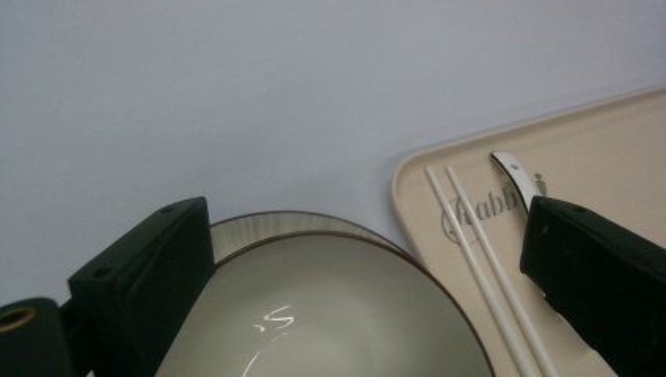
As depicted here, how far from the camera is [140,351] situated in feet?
0.20

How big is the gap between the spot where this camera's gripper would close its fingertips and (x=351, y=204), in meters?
0.11

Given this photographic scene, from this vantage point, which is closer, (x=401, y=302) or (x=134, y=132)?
(x=401, y=302)

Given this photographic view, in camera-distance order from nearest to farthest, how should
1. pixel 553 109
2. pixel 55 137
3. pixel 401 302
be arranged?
pixel 401 302
pixel 55 137
pixel 553 109

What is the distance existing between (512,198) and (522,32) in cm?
21.5

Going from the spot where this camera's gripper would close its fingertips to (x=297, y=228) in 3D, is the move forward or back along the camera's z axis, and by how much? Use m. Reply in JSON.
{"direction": "forward", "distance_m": 0.066}

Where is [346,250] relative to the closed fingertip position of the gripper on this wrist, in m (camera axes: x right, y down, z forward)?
(-0.004, 0.017, 0.020)

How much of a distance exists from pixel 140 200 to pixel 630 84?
0.46m

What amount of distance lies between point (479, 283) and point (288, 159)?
0.14m

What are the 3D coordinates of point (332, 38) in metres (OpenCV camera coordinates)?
(-0.001, -0.129, 0.292)

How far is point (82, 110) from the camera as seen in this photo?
0.21 m

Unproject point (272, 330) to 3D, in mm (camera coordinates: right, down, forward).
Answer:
(-29, 69, 164)

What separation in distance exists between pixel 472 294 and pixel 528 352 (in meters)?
0.04

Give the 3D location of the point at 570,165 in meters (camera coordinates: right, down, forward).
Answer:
(0.190, -0.018, 0.270)

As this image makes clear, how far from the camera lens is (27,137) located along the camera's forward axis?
201mm

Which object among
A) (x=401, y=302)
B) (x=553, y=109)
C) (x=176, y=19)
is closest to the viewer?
(x=401, y=302)

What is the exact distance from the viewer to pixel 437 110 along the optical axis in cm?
27.5

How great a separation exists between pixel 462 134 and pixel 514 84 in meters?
0.09

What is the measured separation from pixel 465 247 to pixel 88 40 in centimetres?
29.8

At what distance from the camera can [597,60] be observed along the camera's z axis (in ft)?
1.17

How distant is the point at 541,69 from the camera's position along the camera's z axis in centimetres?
32.8

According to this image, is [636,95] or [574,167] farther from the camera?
[636,95]

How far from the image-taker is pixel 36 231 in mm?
178

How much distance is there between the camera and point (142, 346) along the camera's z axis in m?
0.06

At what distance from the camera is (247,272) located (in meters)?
0.14

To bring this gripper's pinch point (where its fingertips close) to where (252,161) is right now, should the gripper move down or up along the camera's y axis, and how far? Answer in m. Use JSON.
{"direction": "up", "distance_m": 0.025}

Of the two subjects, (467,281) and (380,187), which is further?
(380,187)
